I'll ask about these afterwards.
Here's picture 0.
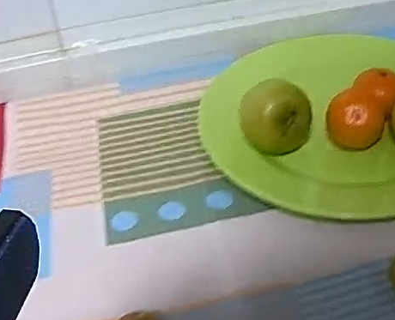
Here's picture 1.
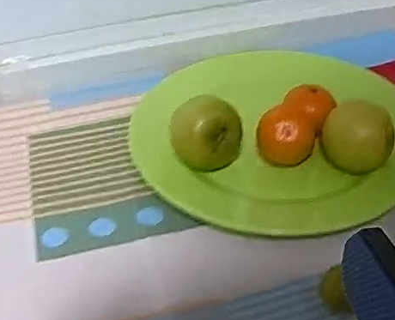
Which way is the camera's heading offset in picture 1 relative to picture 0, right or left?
right
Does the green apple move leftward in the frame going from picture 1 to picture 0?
no
